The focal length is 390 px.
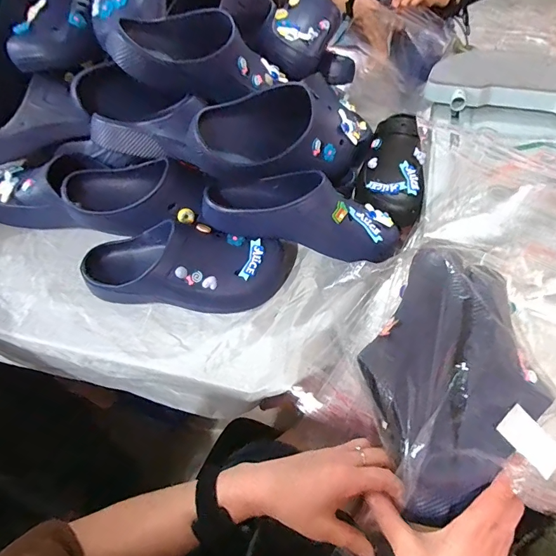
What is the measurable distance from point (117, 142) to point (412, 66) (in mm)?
610

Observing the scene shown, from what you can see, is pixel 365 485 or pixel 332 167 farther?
pixel 332 167

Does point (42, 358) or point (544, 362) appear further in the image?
point (42, 358)

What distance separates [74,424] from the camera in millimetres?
1092

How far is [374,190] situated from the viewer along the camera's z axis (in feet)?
2.122

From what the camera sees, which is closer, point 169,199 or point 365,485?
point 365,485

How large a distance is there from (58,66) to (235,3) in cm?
32.8

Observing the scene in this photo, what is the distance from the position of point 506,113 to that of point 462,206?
0.311 meters

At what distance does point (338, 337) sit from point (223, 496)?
0.237 meters

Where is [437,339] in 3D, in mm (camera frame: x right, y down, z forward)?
(164, 64, 389)

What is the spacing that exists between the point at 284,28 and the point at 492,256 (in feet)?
1.798

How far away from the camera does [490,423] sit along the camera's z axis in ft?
1.125

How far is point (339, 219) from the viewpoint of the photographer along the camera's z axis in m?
0.547

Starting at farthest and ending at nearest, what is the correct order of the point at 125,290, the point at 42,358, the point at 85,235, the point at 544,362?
the point at 85,235 → the point at 42,358 → the point at 125,290 → the point at 544,362

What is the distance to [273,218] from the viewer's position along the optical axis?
1.832 feet

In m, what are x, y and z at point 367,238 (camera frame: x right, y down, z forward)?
(0.129, -0.056, 0.560)

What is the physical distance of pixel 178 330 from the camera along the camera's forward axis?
1.861 feet

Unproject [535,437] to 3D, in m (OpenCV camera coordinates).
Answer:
(0.226, 0.141, 0.326)

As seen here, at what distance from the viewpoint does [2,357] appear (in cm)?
66.3

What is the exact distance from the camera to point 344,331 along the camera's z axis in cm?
52.1

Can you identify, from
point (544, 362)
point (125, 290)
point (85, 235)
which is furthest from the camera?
point (85, 235)

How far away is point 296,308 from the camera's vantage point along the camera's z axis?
56.7cm

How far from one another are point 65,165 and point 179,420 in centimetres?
77.7
